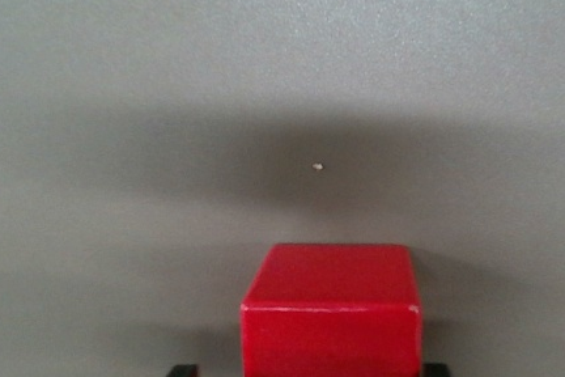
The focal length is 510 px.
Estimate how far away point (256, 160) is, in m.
0.175
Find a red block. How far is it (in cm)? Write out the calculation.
Location: (330, 312)
Endpoints: (243, 350), (420, 350)
Apparent span = 420 - 243 = 177 px
True span ≈ 4.7 cm
Depth = focal length × true span / apparent span = 510 × 4.7 / 177 = 13.5 cm
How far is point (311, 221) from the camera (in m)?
0.180
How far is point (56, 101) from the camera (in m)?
0.172
